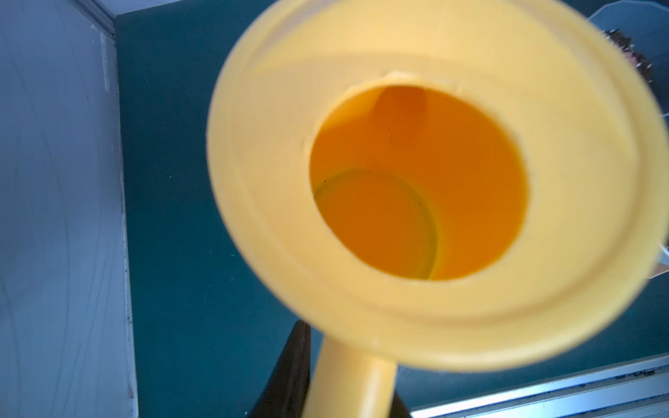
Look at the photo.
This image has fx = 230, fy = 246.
Depth of point (75, 133) from the viewer?

37.1 cm

What distance is point (65, 108) from the camera at?

36.3 cm

Does the gap between the lens and point (260, 339) exceed 20 cm? (yes/no)

Yes

what depth is point (227, 269) at

36.1 cm

What's the camera depth reading for point (139, 318)?

35.5 cm

Can you tell how far point (120, 182) is from the camera?

39.5 cm

